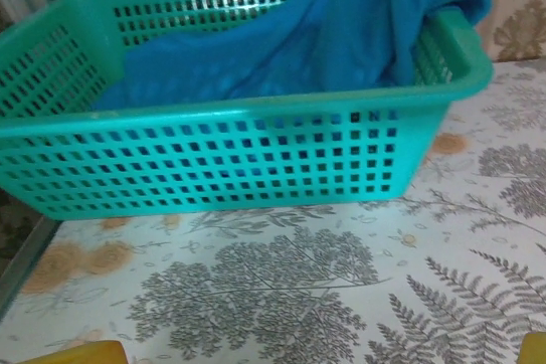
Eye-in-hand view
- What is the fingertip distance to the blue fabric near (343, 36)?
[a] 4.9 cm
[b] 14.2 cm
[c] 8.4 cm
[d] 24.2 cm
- [d] 24.2 cm
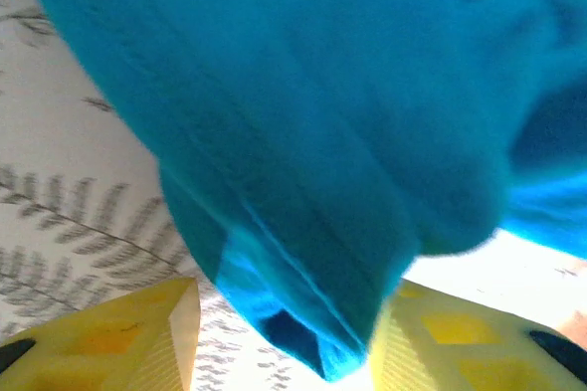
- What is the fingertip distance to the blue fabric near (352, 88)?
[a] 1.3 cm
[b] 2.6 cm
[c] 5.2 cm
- [c] 5.2 cm
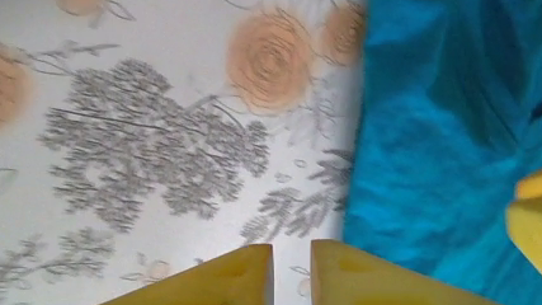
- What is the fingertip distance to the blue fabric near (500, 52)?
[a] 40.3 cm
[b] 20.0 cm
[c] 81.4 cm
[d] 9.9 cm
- [b] 20.0 cm
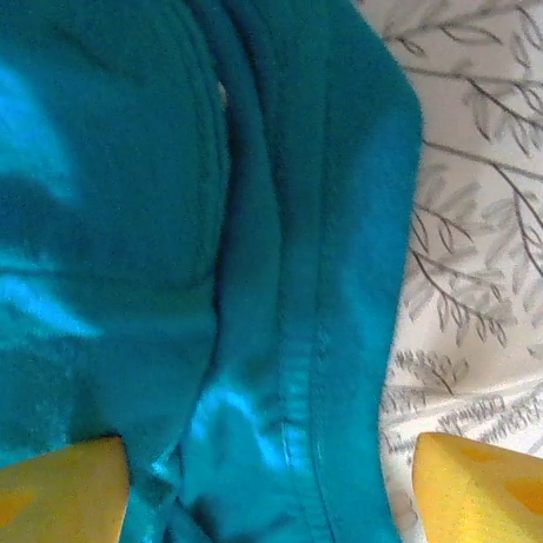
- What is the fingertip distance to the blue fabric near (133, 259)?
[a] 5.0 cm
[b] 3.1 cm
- [a] 5.0 cm
